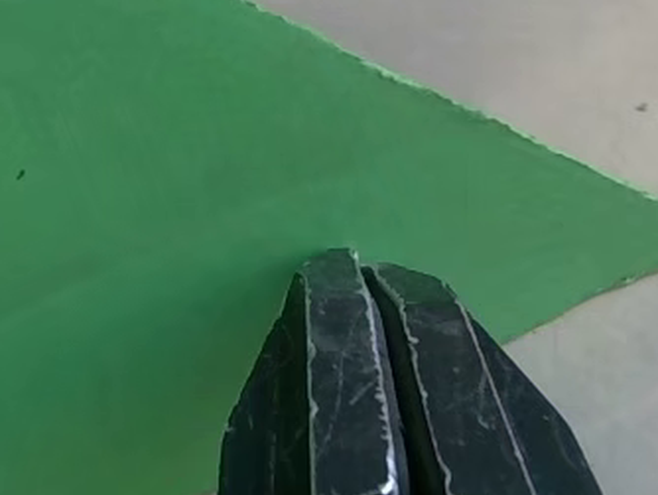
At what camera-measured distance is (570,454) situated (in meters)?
0.07

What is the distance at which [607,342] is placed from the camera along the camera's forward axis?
0.374 feet

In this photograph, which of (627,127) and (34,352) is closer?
(34,352)

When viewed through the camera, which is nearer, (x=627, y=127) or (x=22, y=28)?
(x=22, y=28)

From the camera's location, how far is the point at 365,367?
72 millimetres

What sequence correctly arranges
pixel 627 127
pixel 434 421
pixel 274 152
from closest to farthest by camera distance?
pixel 434 421 < pixel 274 152 < pixel 627 127

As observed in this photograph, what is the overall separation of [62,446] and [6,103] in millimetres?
47

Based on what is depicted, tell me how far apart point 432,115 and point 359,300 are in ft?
0.09

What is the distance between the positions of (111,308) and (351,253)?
1.28 inches

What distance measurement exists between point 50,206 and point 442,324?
4.9 centimetres

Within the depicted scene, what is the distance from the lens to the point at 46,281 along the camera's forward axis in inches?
3.82

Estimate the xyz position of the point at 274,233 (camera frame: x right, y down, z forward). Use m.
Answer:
(-0.007, -0.002, 0.102)

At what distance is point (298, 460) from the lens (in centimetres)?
6.3

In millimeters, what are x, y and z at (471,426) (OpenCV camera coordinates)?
(12, 15, 65)

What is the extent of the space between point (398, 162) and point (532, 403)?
4.1 cm

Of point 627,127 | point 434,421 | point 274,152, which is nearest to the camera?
point 434,421

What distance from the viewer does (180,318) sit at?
105mm

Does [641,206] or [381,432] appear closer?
[381,432]

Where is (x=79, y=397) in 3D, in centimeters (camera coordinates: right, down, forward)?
(-3.3, 2.0, 10.4)

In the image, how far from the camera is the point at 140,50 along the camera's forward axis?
0.288ft

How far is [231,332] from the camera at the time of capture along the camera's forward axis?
10.8 cm

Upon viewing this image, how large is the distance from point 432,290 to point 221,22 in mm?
40

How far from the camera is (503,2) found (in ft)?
0.51
